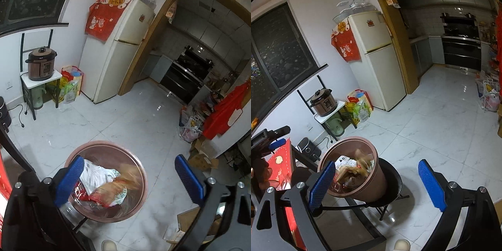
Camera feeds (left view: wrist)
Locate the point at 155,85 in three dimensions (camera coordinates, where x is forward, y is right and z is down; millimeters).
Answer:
(2837, 757, -1022)

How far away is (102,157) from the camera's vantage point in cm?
41.5

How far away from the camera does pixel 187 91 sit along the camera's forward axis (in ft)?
8.285

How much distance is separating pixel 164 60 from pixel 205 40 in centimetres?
121.9

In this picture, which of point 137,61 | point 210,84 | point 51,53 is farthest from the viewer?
point 210,84

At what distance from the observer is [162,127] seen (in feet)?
5.818

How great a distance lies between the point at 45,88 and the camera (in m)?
1.067

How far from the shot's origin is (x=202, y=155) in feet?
4.294

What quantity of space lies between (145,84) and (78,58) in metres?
1.647

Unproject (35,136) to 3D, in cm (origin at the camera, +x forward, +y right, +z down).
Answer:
(91.7, -87.8, 11.4)

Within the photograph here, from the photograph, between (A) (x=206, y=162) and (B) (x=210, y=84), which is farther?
(B) (x=210, y=84)

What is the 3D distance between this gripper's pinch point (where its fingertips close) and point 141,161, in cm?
117.1

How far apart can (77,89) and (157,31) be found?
4.377 ft

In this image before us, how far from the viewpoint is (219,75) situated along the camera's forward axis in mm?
2110

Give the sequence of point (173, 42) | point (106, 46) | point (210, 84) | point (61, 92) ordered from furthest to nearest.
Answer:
1. point (173, 42)
2. point (210, 84)
3. point (61, 92)
4. point (106, 46)

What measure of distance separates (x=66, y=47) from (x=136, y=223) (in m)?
2.003

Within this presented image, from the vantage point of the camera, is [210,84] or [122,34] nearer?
[122,34]

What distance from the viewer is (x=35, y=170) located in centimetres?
73.7

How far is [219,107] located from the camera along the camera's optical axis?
1.212m

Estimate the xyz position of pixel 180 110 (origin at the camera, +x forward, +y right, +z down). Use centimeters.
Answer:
(244.7, 121.9, -33.7)

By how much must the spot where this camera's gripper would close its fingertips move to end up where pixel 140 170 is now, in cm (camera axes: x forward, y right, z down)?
(24.1, 4.4, 11.5)

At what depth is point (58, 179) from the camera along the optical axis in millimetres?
75

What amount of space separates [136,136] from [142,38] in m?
1.233

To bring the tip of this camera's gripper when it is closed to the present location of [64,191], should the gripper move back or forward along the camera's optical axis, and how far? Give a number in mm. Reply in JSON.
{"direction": "back", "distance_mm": 58}

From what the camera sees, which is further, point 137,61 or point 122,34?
point 137,61

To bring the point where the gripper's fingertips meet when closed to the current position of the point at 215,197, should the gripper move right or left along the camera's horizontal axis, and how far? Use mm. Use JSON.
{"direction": "right", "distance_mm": 53}

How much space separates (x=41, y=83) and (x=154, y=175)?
4.706 feet
